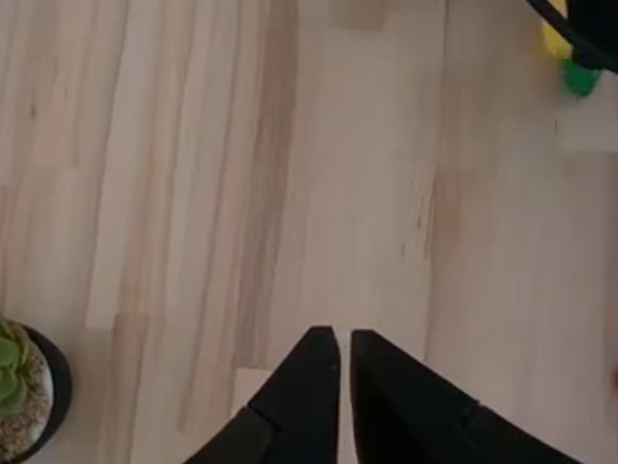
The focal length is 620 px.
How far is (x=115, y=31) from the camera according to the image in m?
0.503

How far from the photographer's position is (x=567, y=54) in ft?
1.530

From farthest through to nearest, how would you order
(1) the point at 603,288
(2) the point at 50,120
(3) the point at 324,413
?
(2) the point at 50,120
(1) the point at 603,288
(3) the point at 324,413

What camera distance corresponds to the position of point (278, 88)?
19.21 inches

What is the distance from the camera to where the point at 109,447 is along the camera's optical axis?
1.447 feet

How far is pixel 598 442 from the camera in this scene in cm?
42.9

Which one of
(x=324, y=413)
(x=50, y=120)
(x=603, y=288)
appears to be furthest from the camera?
(x=50, y=120)

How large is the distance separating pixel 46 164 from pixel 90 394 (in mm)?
184

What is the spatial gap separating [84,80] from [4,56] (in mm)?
74

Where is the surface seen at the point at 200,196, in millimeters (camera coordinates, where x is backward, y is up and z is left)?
(-474, 27, 84)

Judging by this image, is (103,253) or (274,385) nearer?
(274,385)

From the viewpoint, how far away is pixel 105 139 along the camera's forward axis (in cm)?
48.6

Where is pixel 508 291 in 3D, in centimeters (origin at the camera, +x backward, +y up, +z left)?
(-45.1, -4.4, -14.5)

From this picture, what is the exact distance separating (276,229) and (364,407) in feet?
1.234

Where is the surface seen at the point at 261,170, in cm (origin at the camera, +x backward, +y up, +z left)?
(-47.6, 4.7, 3.7)

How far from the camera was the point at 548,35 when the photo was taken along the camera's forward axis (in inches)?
18.45

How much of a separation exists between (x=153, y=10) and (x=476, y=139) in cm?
28.0

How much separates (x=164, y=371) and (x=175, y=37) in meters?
0.266

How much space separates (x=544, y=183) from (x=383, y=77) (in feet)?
0.480

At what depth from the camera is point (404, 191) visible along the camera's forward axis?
0.468 meters

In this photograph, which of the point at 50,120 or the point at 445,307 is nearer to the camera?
the point at 445,307

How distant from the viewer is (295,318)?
0.454 m

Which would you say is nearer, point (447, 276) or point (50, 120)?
point (447, 276)
